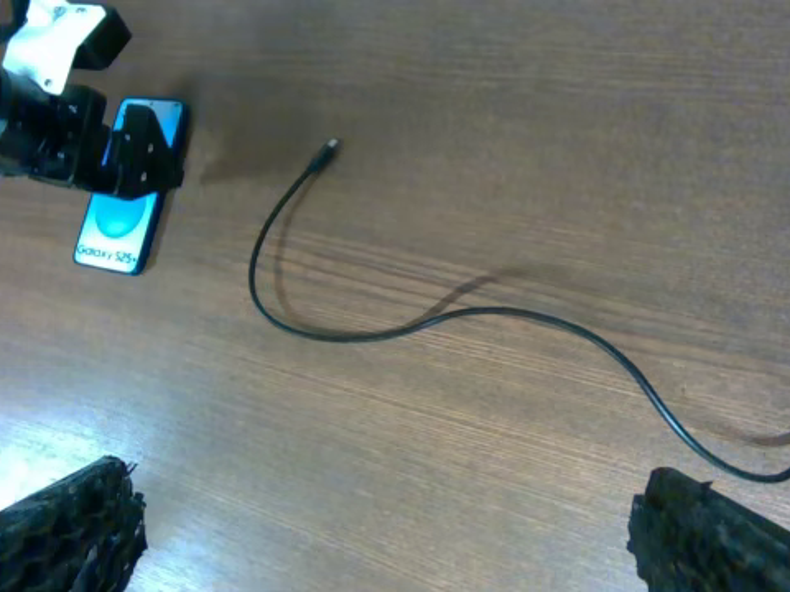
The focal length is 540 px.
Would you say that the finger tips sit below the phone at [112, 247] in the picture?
Yes
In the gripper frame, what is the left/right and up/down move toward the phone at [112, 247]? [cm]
24.2 centimetres to the left, 8.1 centimetres down
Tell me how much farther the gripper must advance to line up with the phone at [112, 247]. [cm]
Roughly 35.7 centimetres
